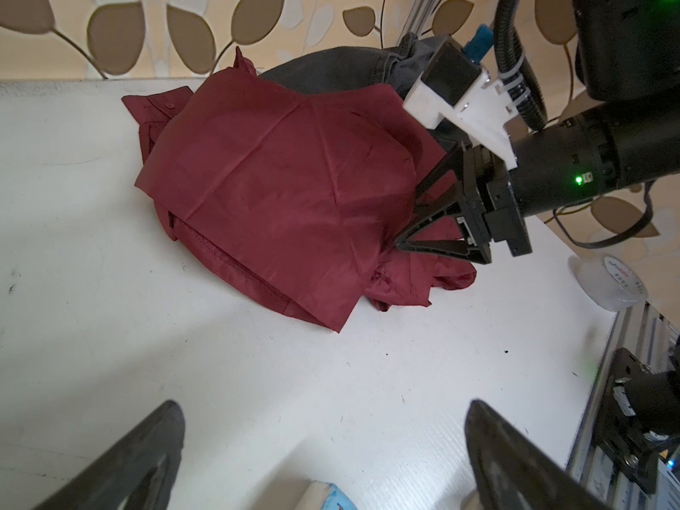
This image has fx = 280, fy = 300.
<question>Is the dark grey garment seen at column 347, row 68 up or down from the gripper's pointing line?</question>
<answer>Up.</answer>
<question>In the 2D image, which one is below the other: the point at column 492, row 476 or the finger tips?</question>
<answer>The point at column 492, row 476.</answer>
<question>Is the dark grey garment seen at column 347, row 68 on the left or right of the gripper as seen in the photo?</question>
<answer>Right.</answer>
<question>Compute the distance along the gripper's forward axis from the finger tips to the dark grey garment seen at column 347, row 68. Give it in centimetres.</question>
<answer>Approx. 40.3 cm.</answer>
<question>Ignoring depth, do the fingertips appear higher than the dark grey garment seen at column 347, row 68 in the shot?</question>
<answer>No.</answer>
